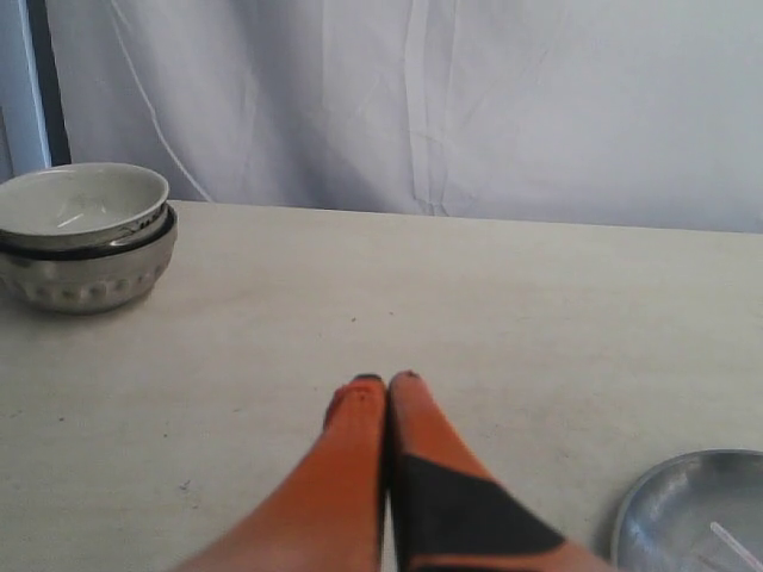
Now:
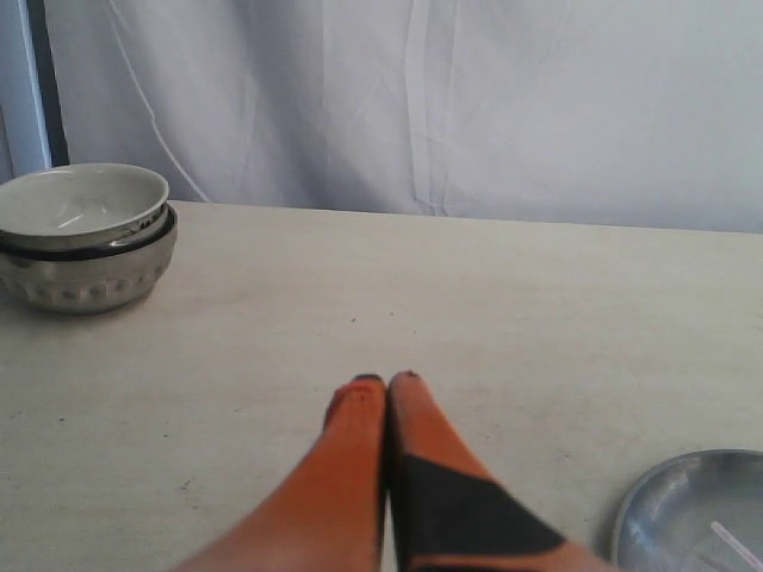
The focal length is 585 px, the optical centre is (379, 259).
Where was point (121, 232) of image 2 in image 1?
[120, 232]
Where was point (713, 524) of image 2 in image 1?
[712, 525]
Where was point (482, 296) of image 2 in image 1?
[482, 295]
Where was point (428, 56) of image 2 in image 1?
[428, 55]
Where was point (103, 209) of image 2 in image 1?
[102, 208]
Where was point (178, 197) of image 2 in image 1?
[179, 196]
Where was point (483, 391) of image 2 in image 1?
[483, 391]
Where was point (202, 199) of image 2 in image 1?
[203, 198]
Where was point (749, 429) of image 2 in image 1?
[748, 429]
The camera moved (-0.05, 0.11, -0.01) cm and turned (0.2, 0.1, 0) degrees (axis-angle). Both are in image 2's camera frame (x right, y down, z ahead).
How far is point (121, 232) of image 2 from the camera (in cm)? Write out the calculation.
Match in image 1: (120, 232)
Lens distortion: small
Corrected for the turn = (120, 232) rotated by (-0.2, -0.1, 0) degrees = (119, 234)
Shift in x = 119 − 121 = -2 px, too small to triangulate
Depth ≈ 41.4 cm
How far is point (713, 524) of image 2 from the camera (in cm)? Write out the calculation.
Match in image 1: (712, 525)
Lens distortion: small
Corrected for the turn = (712, 525) rotated by (-0.2, -0.1, 0) degrees = (711, 527)
Shift in y = 527 − 524 = 3 px, too small to triangulate
Depth ≈ 33.9 cm
